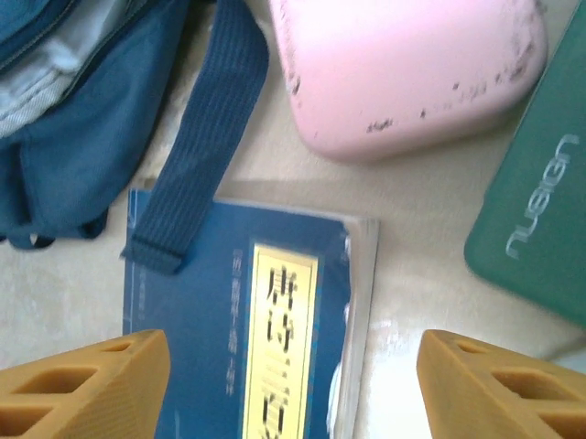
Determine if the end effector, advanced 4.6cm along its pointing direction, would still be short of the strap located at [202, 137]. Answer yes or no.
Yes
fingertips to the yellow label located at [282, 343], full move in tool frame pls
Left 0.4cm, then down 3.5cm, then forward 3.5cm
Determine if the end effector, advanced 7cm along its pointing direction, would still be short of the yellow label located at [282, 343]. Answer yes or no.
No
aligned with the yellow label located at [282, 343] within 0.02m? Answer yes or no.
No
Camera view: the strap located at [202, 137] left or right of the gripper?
Left
